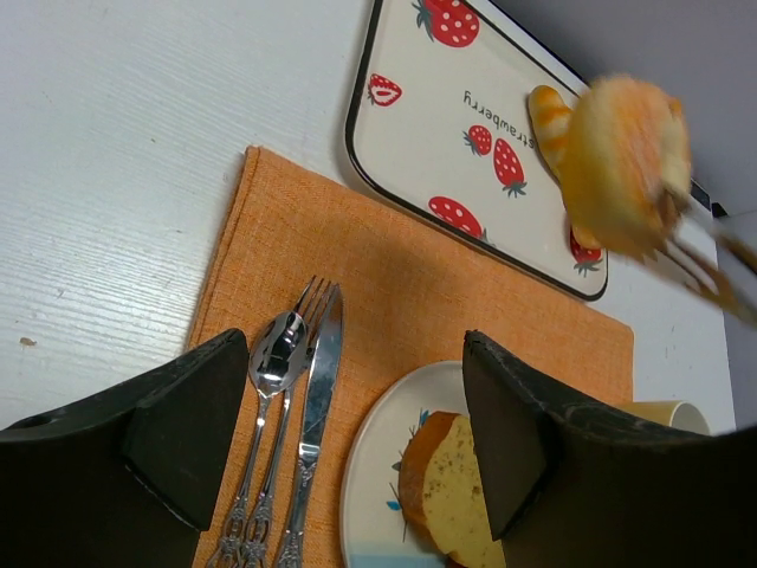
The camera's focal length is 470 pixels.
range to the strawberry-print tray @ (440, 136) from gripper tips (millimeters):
338
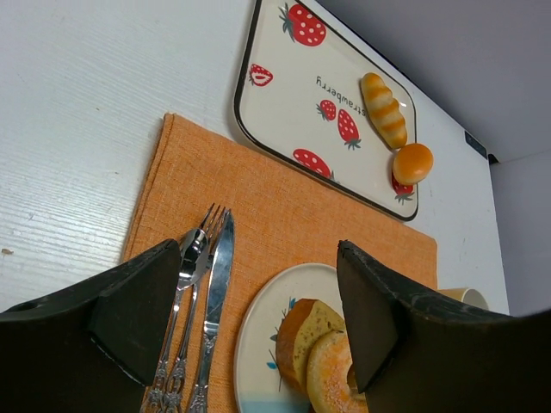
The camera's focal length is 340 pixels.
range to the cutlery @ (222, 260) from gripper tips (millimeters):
188
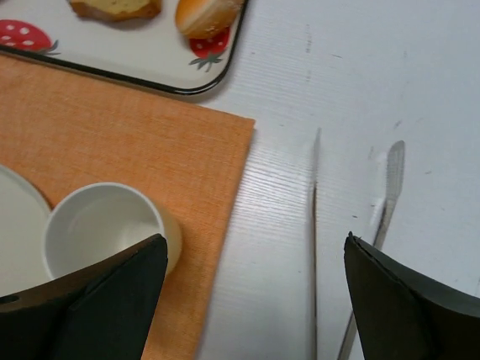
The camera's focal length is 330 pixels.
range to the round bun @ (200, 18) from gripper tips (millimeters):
253
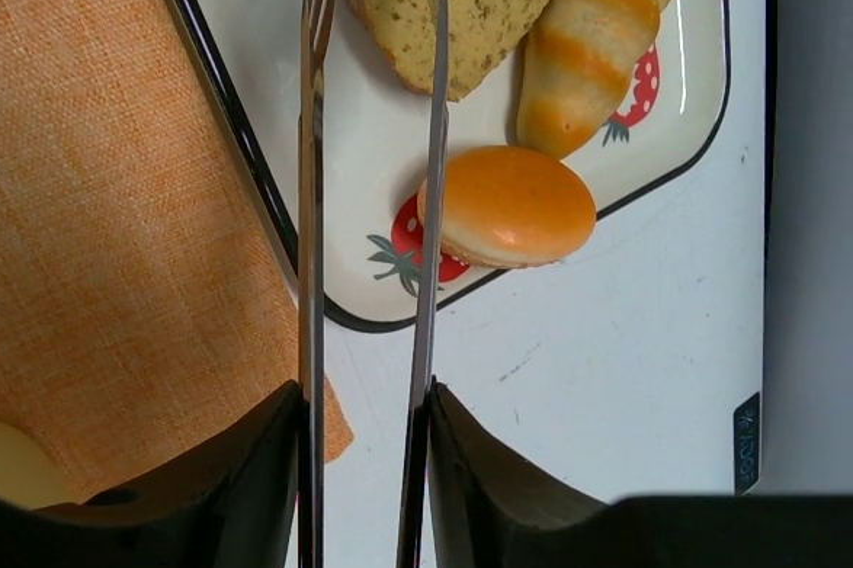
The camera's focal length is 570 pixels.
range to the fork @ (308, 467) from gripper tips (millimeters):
26
